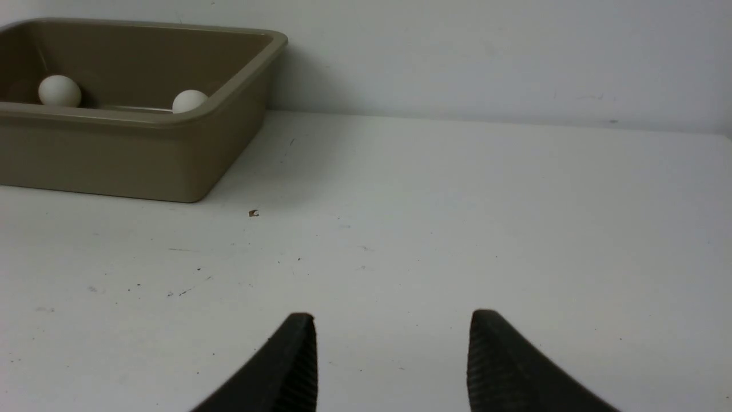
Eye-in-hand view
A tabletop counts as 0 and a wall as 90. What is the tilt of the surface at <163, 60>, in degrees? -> 89°
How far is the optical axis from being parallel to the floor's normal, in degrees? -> 56°
